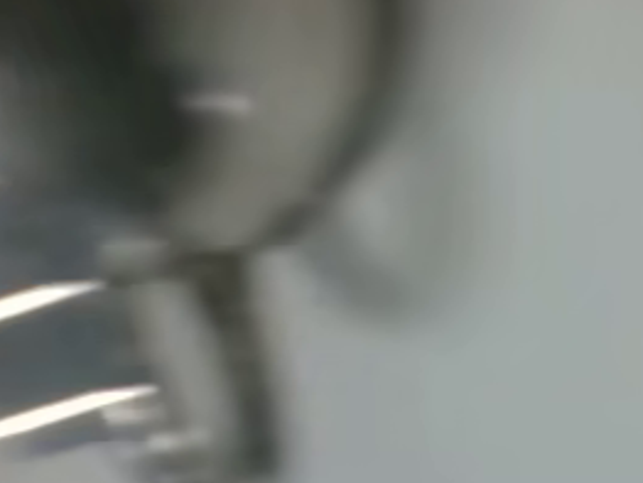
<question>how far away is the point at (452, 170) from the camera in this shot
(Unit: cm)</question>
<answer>24.3</answer>
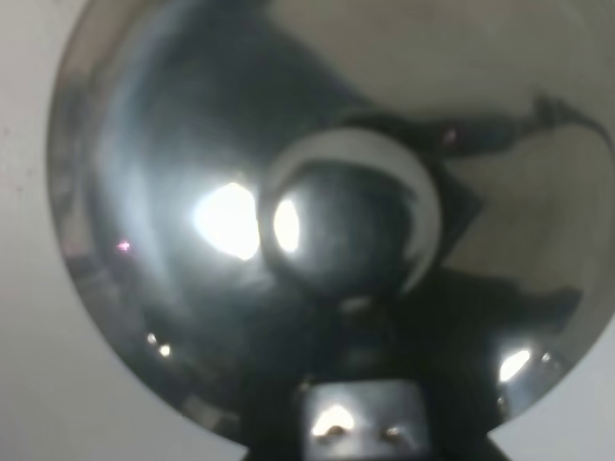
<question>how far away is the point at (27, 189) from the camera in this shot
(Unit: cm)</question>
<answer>22.0</answer>
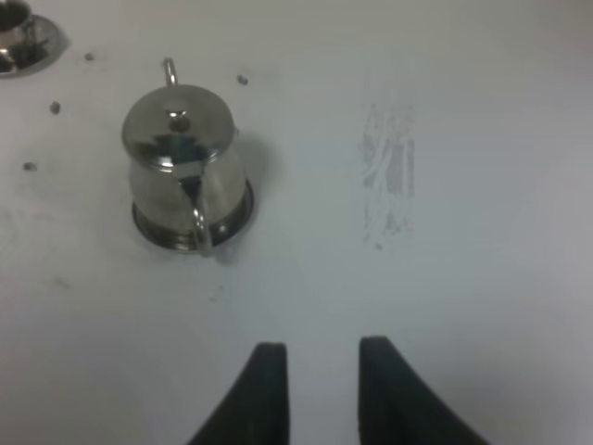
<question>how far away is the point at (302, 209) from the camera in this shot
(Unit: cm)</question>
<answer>44.8</answer>
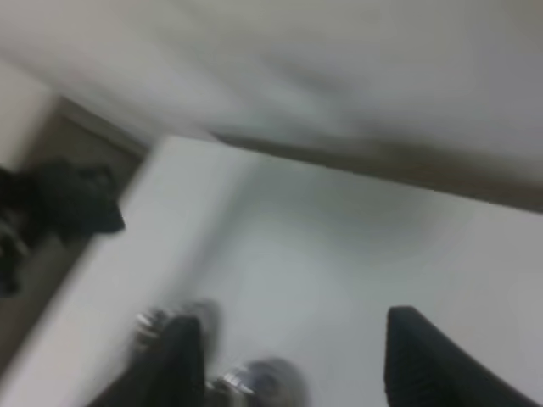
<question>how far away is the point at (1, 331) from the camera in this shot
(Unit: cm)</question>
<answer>97.9</answer>
